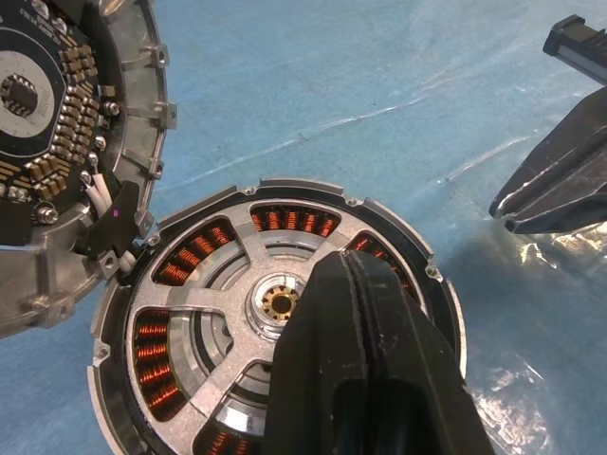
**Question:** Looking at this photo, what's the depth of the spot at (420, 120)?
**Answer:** 21.0 cm

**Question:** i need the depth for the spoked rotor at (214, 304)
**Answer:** 10.3 cm

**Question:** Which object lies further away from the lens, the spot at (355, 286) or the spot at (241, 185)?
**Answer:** the spot at (241, 185)

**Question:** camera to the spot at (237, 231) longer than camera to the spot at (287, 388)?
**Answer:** yes

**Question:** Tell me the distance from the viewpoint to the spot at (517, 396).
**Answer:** 11.9 cm

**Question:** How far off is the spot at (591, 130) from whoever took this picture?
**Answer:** 9.9 cm

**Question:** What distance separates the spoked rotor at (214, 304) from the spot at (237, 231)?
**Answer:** 2.4 cm

